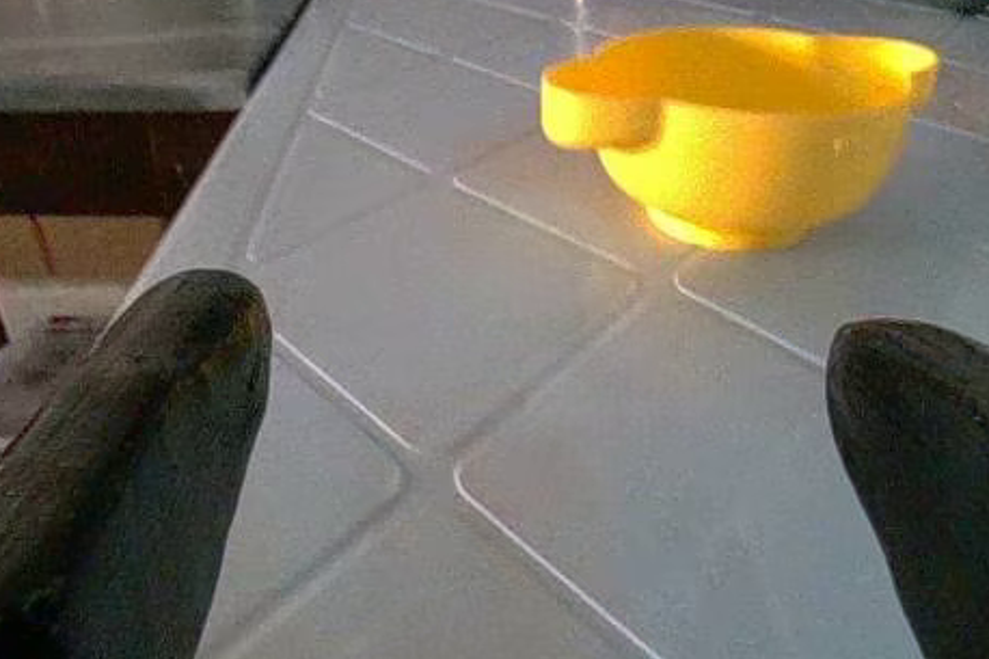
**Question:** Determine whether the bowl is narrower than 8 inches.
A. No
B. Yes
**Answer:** B

